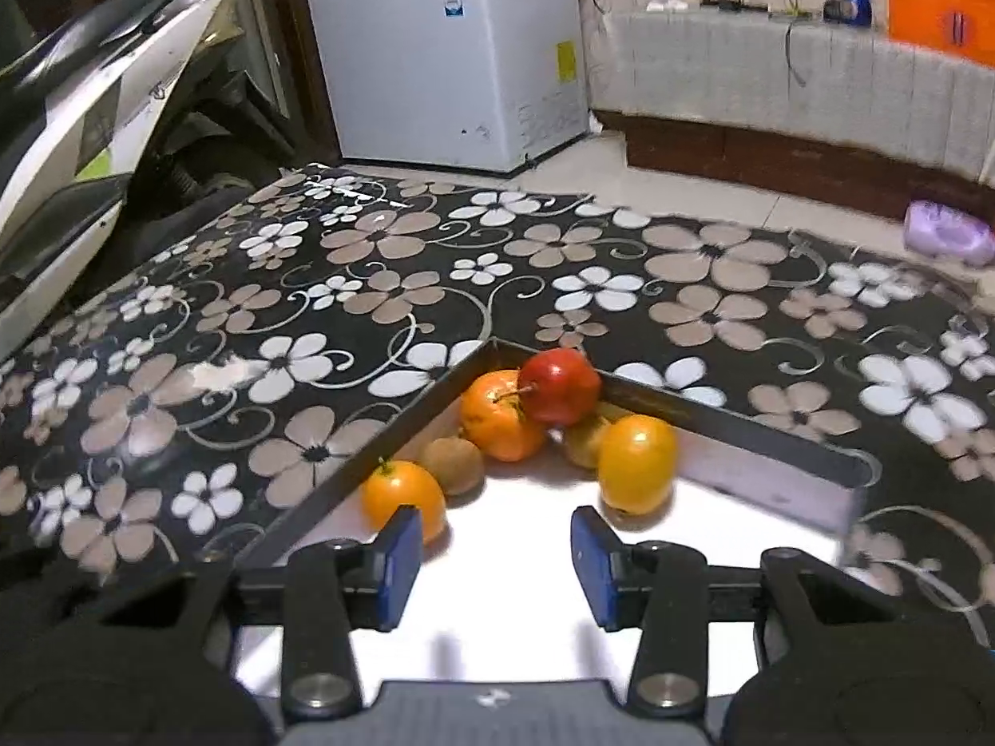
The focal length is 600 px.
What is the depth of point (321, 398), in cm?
32.6
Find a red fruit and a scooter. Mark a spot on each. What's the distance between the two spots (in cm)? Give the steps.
Red fruit: at (559, 386), depth ≈ 22.7 cm
Scooter: at (62, 173), depth ≈ 78.3 cm
Gap across the image ≈ 85.4 cm
Depth gap = 78.3 - 22.7 = 55.6 cm
Distance = √(gap across the image² + depth gap²) = √(85.4² + 55.6²) = 101.9 cm
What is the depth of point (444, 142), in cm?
186.5
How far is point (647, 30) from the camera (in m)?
1.454
